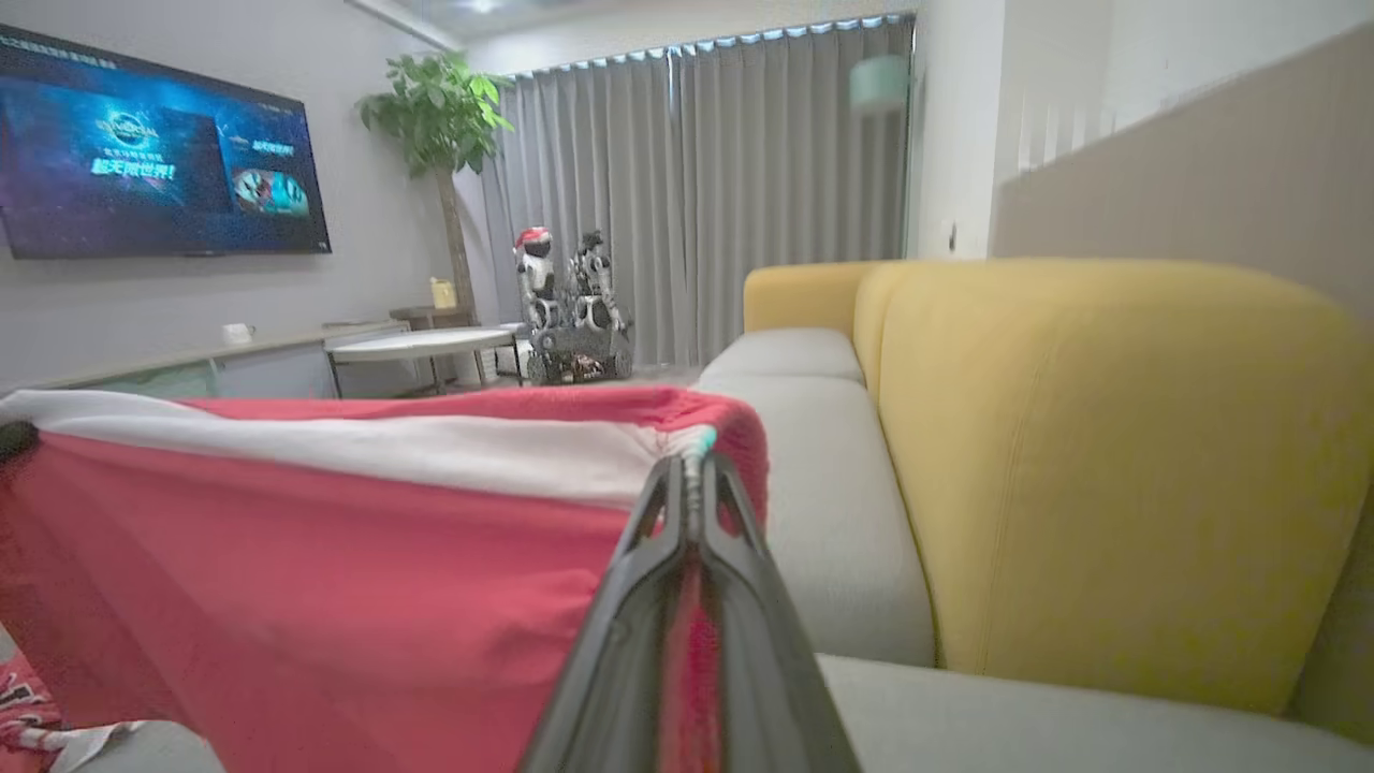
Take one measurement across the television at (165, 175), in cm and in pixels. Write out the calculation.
Physical size ~ 72.6 cm
Edges: (165, 67), (165, 254)
Size in the image = 254 - 67 = 187 px
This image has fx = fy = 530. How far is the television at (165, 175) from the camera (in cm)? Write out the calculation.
Depth = focal length * physical size / size in the image = 530 * 72.6 / 187 = 205.8 cm
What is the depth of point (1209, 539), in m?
0.426
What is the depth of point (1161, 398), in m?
0.415
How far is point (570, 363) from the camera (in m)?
3.462
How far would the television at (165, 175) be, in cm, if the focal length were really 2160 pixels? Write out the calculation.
Depth = focal length * physical size / size in the image = 2160 * 72.6 / 187 = 838.6 cm
